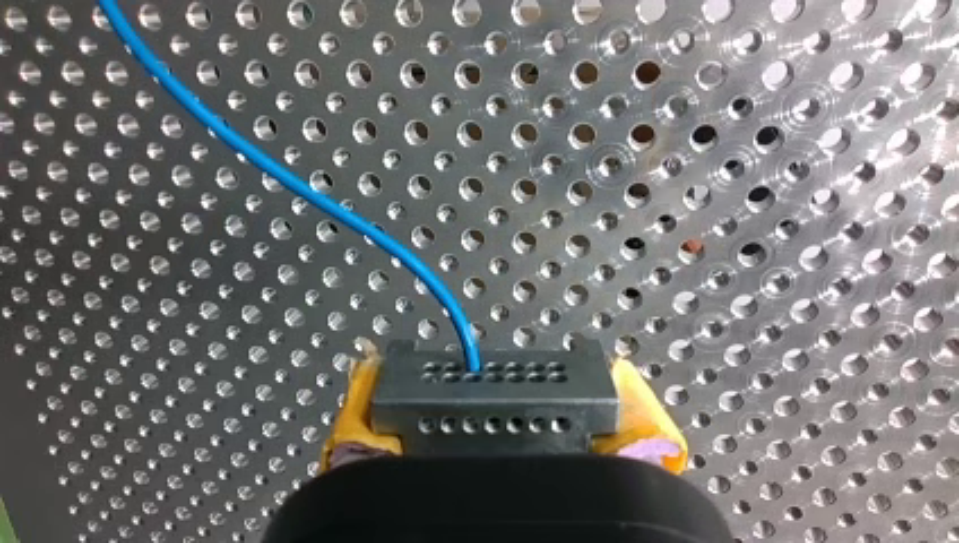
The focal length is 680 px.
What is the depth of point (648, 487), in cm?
7.9
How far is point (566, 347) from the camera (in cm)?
27.1
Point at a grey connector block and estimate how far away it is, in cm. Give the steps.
Location: (523, 408)
Edge pixels: (374, 398), (616, 398)
Apparent span = 616 - 374 = 242 px
True span ≈ 4.0 cm
Depth = focal length · true span / apparent span = 680 · 4.0 / 242 = 11.2 cm
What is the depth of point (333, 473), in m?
0.083
